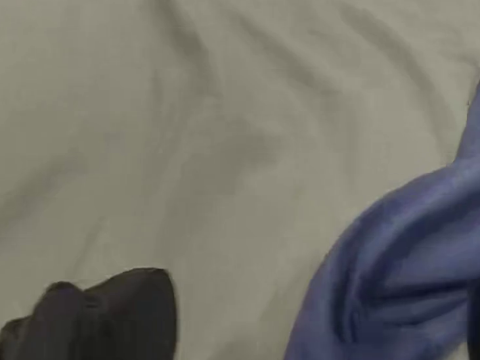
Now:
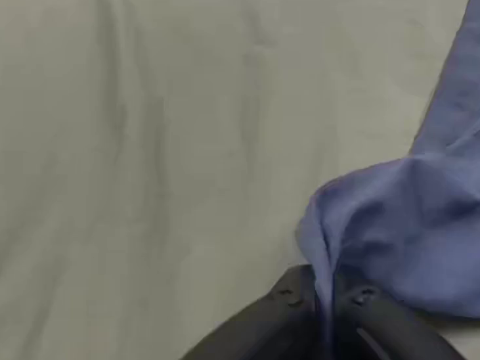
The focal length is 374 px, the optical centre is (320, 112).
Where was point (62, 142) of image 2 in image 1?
[105, 102]
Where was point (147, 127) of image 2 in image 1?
[200, 95]
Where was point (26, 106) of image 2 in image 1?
[63, 66]
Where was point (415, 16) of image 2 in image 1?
[451, 26]
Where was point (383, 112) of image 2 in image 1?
[431, 102]
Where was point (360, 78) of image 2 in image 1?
[407, 72]
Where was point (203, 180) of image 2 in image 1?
[263, 146]
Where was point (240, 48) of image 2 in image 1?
[290, 35]
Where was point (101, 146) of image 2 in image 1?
[150, 108]
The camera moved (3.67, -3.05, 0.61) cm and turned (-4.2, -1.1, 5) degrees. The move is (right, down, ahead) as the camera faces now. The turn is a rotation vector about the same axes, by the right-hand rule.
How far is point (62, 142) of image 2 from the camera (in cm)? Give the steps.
Match in image 1: (105, 102)
Lens distortion: too large to triangulate
Estimated depth ≈ 20.8 cm
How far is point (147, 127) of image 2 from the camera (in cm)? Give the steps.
Match in image 1: (200, 95)
Lens distortion: too large to triangulate
Estimated depth ≈ 21.8 cm
